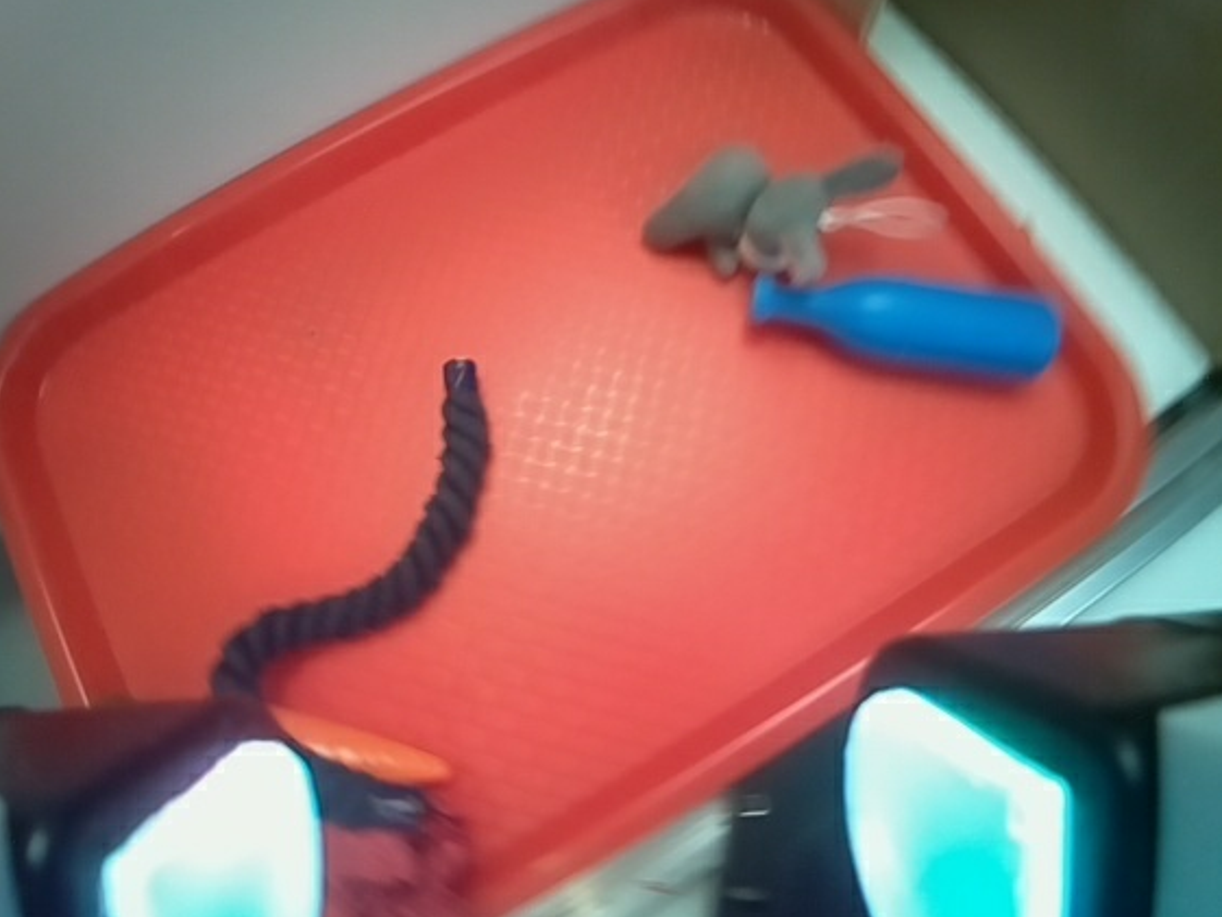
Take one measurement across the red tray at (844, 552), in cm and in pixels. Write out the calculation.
Actual size ≈ 29.8 cm
Edges: (348, 119), (739, 771)
Size in pixels = √((739 − 348)² + (771 − 119)²) = 760 px
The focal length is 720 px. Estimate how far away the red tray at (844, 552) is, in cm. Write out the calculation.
Depth = focal length × actual size / size in pixels = 720 × 29.8 / 760 = 28.2 cm
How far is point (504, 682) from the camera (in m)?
0.257
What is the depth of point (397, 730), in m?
0.255
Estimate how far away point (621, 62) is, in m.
0.308
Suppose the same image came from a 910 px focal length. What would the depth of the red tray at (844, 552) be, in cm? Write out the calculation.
Depth = focal length × actual size / size in pixels = 910 × 29.8 / 760 = 35.7 cm
